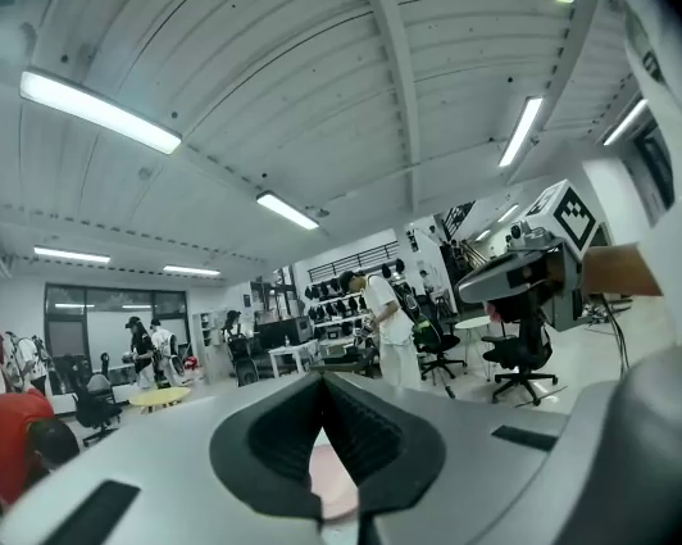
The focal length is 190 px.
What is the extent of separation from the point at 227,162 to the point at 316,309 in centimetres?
293.2

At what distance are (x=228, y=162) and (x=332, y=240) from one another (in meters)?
2.95

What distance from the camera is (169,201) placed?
1831 mm

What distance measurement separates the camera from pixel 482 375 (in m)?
1.97

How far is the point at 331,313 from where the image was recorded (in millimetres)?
3733

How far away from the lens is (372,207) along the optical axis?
356.3 centimetres

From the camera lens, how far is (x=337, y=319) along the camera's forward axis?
12.046 ft

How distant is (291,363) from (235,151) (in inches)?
133.81

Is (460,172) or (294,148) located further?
(460,172)

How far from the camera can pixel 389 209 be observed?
381.2 centimetres

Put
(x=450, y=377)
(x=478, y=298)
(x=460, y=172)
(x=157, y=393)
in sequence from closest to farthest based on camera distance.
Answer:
(x=478, y=298) < (x=157, y=393) < (x=450, y=377) < (x=460, y=172)

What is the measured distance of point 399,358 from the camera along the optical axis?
185.5 cm

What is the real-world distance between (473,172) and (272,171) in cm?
336.7

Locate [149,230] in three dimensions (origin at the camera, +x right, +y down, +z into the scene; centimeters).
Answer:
(-289.7, -67.1, 211.9)

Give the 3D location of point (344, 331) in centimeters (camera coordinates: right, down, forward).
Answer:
(7.3, 114.1, 366.8)

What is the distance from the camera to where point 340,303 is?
3.68 metres

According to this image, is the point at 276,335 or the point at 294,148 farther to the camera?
the point at 276,335

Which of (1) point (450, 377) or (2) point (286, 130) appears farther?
(1) point (450, 377)

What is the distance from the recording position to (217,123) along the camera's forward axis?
1237mm

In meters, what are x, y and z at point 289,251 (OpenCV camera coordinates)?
(-1.253, -0.503, 4.576)

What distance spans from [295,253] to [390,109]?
3568 millimetres

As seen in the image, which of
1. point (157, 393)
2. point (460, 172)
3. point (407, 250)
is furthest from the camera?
point (407, 250)

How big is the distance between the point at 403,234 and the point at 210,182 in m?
3.46
